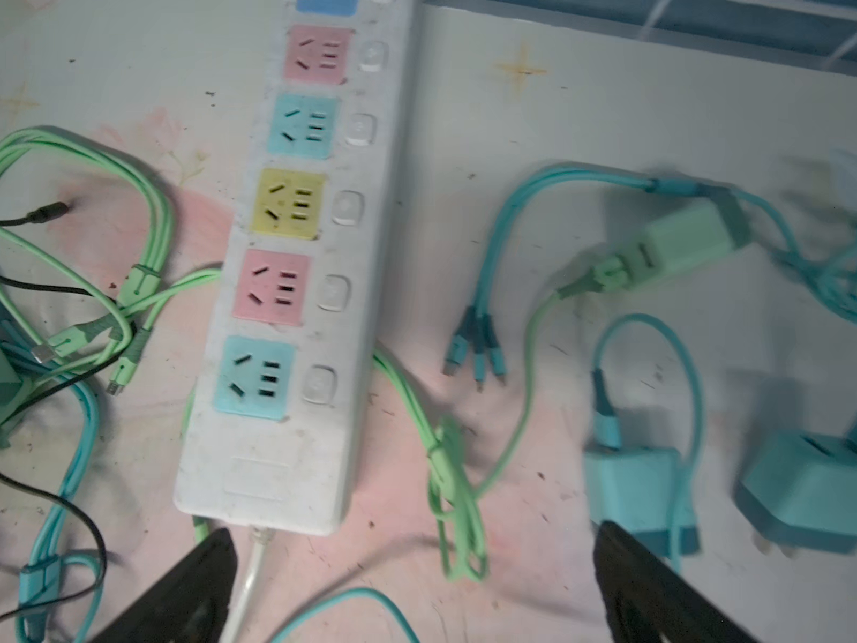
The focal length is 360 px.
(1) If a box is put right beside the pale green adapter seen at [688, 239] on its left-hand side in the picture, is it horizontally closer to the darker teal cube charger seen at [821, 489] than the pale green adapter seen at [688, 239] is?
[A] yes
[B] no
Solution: [B]
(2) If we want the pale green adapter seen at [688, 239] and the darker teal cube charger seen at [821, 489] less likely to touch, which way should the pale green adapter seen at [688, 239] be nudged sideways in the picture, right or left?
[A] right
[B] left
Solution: [B]
